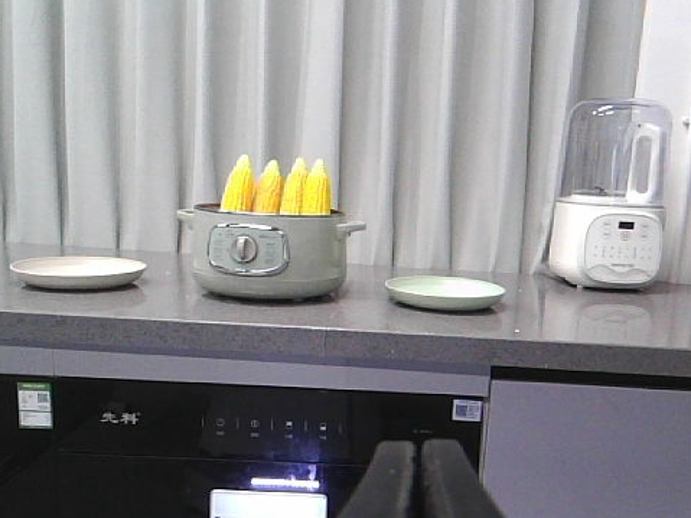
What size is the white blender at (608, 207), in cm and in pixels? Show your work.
Real span ≈ 35.6 cm
Edge pixels: (602, 286), (618, 100)
Span in the image = sqrt((618 - 602)^2 + (286 - 100)^2) = 187 px
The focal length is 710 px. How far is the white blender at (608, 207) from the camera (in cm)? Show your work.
Distance from the camera = focal length * real span / span in the image = 710 * 35.6 / 187 = 135.2 cm
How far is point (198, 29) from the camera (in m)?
1.46
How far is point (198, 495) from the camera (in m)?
1.02
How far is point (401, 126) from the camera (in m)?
1.52
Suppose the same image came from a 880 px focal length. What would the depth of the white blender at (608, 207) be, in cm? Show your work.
Distance from the camera = focal length * real span / span in the image = 880 * 35.6 / 187 = 167.5 cm
